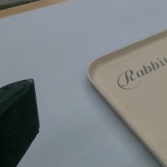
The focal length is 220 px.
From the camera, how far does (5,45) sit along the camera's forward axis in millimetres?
386

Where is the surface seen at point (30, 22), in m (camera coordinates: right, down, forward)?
(-0.098, -0.115, 0.438)

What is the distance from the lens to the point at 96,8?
1.482ft

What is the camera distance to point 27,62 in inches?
13.36

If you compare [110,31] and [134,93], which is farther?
[110,31]

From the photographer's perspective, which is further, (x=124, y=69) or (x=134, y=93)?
(x=124, y=69)

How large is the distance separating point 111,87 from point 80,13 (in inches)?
8.81

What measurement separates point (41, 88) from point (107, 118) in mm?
98

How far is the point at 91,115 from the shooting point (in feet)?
0.81

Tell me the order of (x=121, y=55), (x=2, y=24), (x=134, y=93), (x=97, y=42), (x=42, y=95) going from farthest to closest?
(x=2, y=24)
(x=97, y=42)
(x=121, y=55)
(x=42, y=95)
(x=134, y=93)

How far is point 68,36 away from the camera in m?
0.38

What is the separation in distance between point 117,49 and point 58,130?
141 mm

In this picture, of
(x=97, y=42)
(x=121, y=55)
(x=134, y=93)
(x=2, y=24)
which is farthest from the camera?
(x=2, y=24)

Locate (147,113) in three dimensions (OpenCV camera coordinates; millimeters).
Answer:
(70, 32, 236)

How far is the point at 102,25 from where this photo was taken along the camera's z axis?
0.40 m

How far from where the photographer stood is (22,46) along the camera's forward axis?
1.230ft

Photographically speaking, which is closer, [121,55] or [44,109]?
[44,109]

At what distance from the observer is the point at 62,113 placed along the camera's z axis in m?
0.26

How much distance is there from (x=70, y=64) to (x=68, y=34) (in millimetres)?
87

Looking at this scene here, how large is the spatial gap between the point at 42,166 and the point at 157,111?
127mm

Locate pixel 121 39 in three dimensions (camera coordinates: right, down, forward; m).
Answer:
(0.062, -0.071, 0.353)

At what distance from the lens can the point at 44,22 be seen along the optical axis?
431 mm

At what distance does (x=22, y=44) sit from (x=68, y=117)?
0.597 ft
